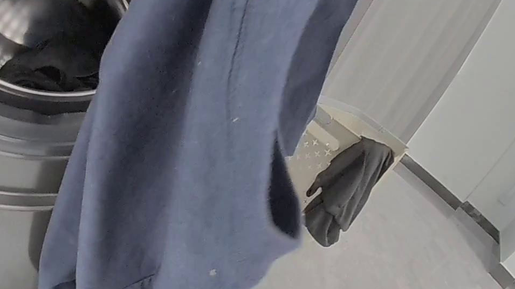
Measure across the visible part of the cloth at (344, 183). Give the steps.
Actual size ≈ 25.2 cm
Edges: (311, 234), (374, 140)
Apparent size = √((374 − 311)² + (234 − 140)²) = 113 px
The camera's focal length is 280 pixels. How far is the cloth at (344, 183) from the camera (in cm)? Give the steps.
Depth = focal length × actual size / apparent size = 280 × 25.2 / 113 = 62.4 cm
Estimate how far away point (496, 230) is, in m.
1.946
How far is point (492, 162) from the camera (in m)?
1.860
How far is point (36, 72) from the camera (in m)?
0.248
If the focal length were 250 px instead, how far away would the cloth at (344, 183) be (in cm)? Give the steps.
Depth = focal length × actual size / apparent size = 250 × 25.2 / 113 = 55.8 cm
